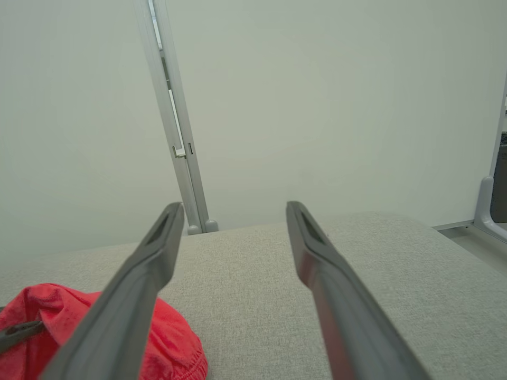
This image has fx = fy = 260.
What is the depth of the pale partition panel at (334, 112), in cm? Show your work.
True size ≈ 87.8 cm
Opposite edges: (189, 112), (500, 112)
Apparent size = 500 - 189 = 311 px
Distance from the camera = focal length * true size / apparent size = 260 * 87.8 / 311 = 73.4 cm
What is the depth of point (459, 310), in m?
0.251
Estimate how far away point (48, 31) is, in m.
0.628
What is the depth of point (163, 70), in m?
0.673
